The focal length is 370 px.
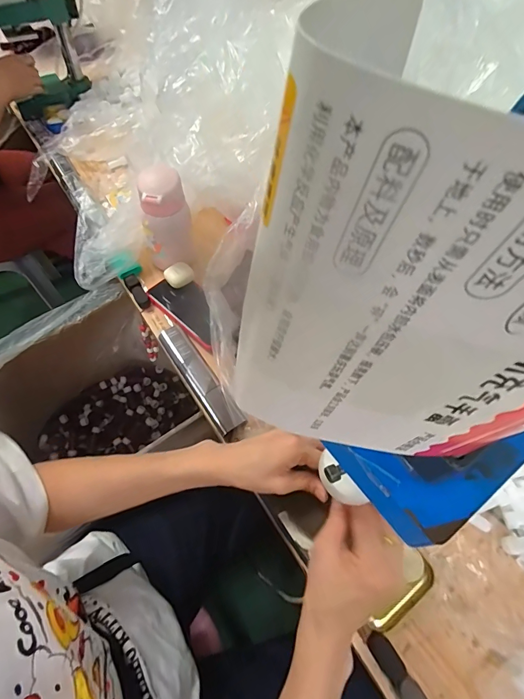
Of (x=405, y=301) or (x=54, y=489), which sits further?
(x=54, y=489)

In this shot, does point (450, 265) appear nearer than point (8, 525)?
Yes

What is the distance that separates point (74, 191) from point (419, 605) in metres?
0.83

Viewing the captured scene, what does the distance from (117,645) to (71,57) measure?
1.14 meters

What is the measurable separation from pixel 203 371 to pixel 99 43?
1.00 meters

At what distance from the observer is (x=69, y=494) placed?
0.39 meters

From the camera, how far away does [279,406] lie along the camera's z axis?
0.459ft

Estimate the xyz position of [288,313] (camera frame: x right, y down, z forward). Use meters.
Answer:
(0.006, -0.010, 0.098)

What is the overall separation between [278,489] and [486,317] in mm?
356

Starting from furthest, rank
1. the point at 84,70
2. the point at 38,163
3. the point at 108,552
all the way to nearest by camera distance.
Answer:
the point at 84,70, the point at 38,163, the point at 108,552

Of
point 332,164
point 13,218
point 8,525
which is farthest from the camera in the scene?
point 13,218

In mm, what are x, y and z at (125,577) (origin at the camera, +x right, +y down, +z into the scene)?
(-179, 292, 487)

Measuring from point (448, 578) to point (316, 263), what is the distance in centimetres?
49.0

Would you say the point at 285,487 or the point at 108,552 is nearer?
the point at 285,487

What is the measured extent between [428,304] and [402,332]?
0.036 feet

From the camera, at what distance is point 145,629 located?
437 millimetres

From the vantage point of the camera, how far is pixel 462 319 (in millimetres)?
81

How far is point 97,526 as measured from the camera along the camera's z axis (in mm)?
588

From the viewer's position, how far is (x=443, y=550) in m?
0.45

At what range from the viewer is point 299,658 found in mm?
322

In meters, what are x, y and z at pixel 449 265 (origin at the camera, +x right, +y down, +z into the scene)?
(0.034, -0.016, 0.070)

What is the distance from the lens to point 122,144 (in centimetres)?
74.0

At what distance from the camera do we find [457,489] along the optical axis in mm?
190
